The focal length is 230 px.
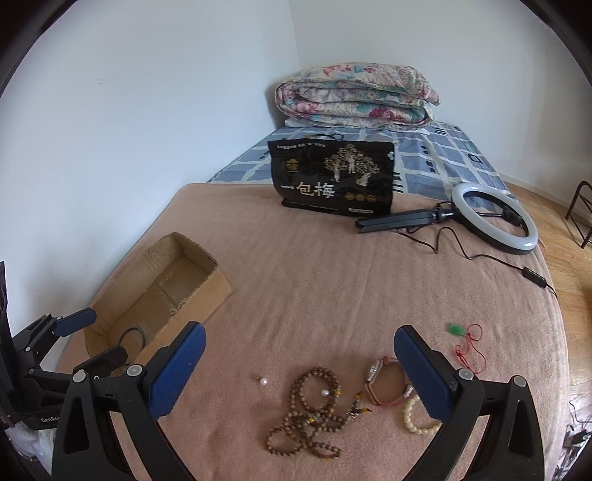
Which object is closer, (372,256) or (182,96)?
(372,256)

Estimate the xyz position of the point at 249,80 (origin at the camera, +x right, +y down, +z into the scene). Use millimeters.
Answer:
(-207, -766, 753)

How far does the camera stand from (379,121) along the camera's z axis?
2.798ft

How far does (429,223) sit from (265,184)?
0.405 m

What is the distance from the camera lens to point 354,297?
0.314 metres

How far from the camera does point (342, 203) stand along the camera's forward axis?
42.0 cm

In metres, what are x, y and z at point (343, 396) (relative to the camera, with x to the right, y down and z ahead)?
(0.052, 0.159, 0.222)

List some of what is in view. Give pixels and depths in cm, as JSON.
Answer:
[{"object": "pink blanket", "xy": [333, 281], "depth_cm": 33.8}]

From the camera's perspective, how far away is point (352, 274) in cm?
34.2

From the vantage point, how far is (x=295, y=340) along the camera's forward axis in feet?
0.925

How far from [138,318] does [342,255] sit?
376 millimetres

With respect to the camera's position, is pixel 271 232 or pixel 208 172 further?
pixel 208 172

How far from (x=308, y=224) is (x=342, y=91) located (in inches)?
30.81

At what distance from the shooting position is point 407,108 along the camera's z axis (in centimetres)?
76.7

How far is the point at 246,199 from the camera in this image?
0.532 meters

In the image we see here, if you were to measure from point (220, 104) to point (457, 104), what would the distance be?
1.349 m

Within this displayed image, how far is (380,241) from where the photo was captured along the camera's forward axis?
381 mm

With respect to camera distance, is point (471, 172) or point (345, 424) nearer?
point (345, 424)
